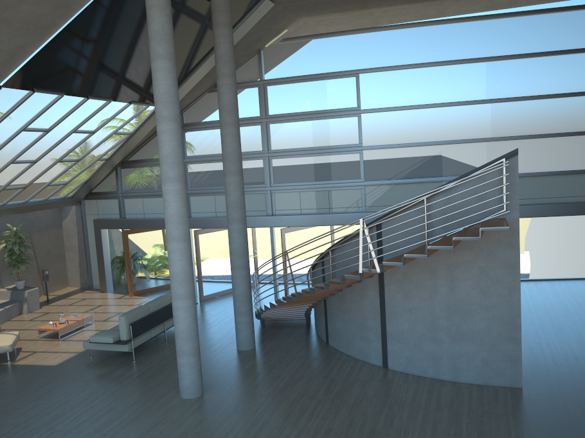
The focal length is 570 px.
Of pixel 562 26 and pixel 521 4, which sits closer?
pixel 562 26

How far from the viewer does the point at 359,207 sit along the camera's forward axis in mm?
14382

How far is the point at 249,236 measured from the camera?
55.1 ft

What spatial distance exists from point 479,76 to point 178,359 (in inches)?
374

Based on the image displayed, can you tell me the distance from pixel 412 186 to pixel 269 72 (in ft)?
15.2

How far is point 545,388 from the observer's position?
8.70 m

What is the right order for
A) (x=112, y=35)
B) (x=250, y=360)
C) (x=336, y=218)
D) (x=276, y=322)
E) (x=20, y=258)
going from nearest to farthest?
(x=112, y=35), (x=250, y=360), (x=276, y=322), (x=336, y=218), (x=20, y=258)

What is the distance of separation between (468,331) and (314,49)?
826 centimetres

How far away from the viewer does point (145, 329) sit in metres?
11.4

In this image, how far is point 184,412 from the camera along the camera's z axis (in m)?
8.56

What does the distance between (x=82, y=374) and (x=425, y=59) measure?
33.6ft

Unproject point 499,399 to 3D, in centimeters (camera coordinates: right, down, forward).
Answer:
(304, 265, 841)

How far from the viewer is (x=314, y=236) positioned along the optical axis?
50.8 feet

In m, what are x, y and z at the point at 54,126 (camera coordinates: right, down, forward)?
(-5.00, -1.96, 11.90)

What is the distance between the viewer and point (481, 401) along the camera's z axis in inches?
330

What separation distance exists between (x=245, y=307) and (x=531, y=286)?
814 cm

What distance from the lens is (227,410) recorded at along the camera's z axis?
857 cm

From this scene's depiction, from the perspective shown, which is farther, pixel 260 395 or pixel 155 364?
pixel 155 364

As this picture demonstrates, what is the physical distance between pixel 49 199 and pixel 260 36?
761cm

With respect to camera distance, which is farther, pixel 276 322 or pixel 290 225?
pixel 290 225

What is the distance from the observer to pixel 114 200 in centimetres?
1707

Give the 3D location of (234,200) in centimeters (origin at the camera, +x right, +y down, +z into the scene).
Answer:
(-112, -36, 1095)

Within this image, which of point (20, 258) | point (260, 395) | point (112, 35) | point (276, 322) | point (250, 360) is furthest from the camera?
point (20, 258)
